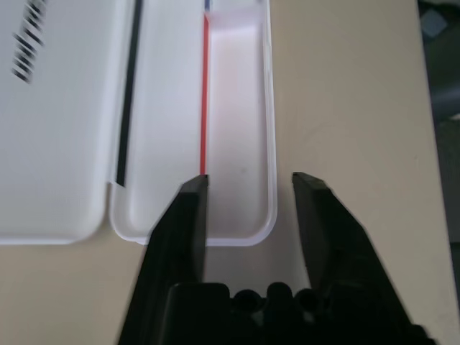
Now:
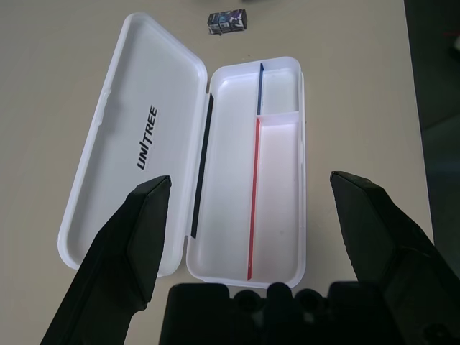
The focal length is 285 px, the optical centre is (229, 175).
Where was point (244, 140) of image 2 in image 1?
[189, 50]
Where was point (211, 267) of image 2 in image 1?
[150, 223]
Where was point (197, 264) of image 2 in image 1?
[128, 222]
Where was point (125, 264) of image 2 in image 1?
on the gripper
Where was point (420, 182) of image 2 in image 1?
[421, 96]
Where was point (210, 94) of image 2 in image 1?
out of view
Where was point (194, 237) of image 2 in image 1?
[122, 185]
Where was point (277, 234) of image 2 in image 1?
[238, 174]
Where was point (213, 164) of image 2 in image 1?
[146, 84]
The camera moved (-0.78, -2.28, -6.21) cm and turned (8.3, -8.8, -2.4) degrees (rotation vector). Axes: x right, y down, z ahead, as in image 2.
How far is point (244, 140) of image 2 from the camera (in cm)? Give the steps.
In image 1: (189, 50)
Lens distortion: small
With the camera's turn undone = (189, 50) rotated by (-8.3, 8.8, 2.4) degrees = (238, 97)
Shift in y = 97 - 140 = -43 px
Pixels from centre = 97 - 175 = -78 px
Depth = (focal length · move down - pixels from centre · move ahead) / shift = (285 · (-2.28) - (-78) · (-6.21)) / (-43) = (-649.8 - 484.38) / (-43) = -1134.18 / (-43) = 26.4 cm
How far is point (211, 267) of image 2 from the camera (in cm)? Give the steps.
In image 1: (150, 223)
Lens distortion: small
With the camera's turn undone = (150, 223) rotated by (-8.3, 8.8, 2.4) degrees = (191, 262)
Shift in x = 191 - 211 = -20 px
Pixels from centre = 191 - 229 = -38 px
Depth = (focal length · move right - pixels from centre · move ahead) / shift = (285 · (-0.78) - (-38) · (-6.21)) / (-20) = (-222.3 - 235.98) / (-20) = -458.28 / (-20) = 22.9 cm
